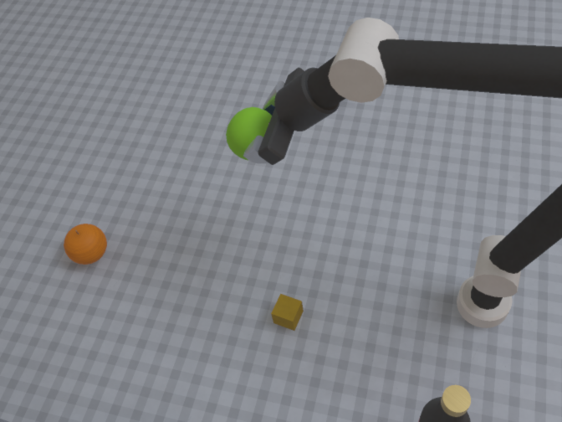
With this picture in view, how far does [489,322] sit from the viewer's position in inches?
35.62

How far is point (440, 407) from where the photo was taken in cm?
66.8

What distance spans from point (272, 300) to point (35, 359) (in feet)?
1.304

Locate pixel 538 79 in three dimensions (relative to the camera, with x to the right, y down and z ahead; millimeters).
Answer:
(237, -121, 543)

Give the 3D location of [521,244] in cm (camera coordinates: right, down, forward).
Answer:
(30.6, 4.3, 74.9)

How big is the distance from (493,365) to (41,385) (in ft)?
2.311

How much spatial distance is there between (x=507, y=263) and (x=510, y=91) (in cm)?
29.9

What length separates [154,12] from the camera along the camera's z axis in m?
1.460

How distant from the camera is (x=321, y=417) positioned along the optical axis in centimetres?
87.4

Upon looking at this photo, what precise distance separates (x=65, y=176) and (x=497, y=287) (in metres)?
0.836

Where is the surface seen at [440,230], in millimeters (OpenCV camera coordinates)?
(279, 34, 1033)

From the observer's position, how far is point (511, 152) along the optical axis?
1113 mm

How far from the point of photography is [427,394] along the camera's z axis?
87.7cm

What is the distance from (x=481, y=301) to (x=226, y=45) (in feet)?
2.693

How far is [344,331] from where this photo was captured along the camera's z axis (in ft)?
3.101

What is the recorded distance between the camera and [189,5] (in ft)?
4.796

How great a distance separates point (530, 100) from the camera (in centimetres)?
118.2
